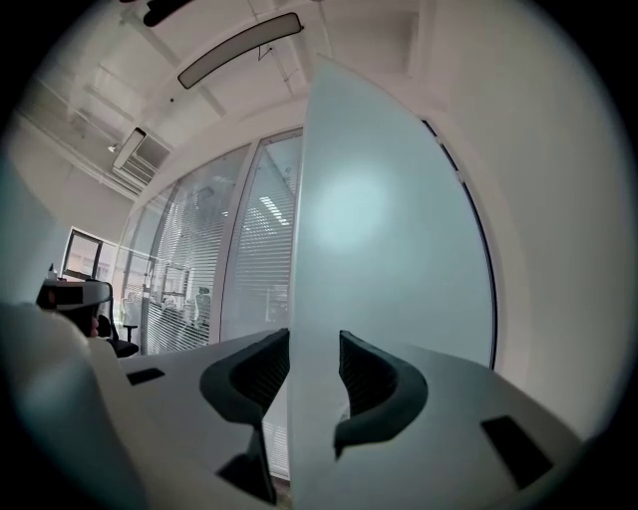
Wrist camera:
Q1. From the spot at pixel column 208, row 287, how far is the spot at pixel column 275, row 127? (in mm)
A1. Around 1338mm, point to point.

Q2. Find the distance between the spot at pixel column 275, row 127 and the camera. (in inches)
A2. The camera is 40.8in from the spot at pixel column 275, row 127.

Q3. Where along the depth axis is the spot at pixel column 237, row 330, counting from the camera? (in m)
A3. Estimated at 0.653m.

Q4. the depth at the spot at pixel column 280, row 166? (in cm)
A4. Its depth is about 88.5cm.

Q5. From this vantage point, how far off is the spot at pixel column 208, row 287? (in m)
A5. Looks like 0.749m.

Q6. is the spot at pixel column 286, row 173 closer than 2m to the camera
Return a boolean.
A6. true

